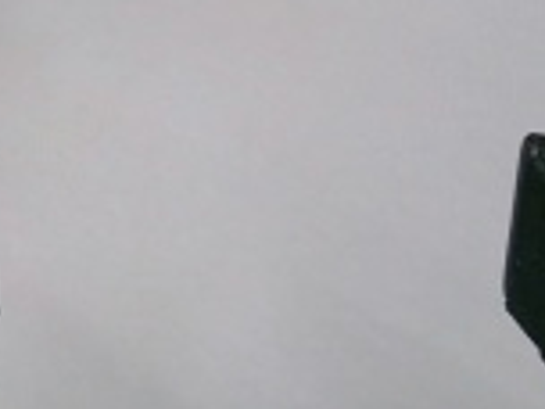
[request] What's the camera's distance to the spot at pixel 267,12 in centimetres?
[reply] 31.8
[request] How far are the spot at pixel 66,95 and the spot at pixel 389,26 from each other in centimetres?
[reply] 13.4
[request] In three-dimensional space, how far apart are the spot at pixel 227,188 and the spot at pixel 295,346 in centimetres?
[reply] 6.0
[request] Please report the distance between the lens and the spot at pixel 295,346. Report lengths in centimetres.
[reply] 21.2
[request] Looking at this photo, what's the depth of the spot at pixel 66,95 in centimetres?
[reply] 27.2
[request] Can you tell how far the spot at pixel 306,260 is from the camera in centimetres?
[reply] 23.2
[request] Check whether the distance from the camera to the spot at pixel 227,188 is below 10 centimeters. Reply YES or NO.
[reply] NO
